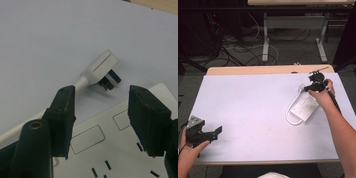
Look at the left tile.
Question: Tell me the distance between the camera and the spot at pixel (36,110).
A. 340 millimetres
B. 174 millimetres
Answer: B

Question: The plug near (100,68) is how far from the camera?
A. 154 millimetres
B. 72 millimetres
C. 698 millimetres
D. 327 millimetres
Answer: A

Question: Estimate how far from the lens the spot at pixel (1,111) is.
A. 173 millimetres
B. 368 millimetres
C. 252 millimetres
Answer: A

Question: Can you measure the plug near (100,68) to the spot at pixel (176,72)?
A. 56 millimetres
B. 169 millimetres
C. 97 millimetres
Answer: C

